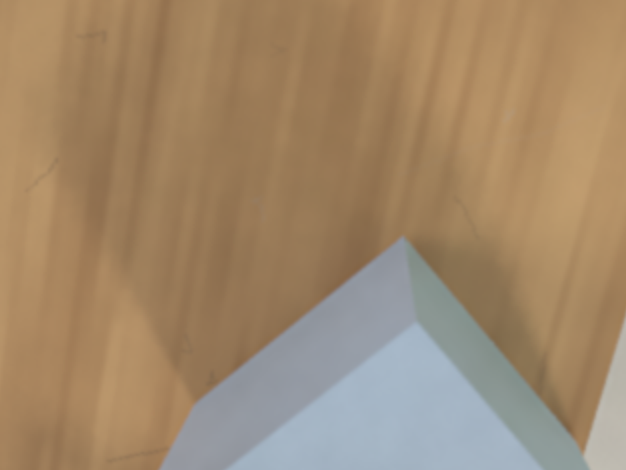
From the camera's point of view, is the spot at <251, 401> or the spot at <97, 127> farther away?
The spot at <97, 127>.
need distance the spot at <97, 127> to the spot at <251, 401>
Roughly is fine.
6 centimeters.
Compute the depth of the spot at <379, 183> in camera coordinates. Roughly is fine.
14 centimeters.
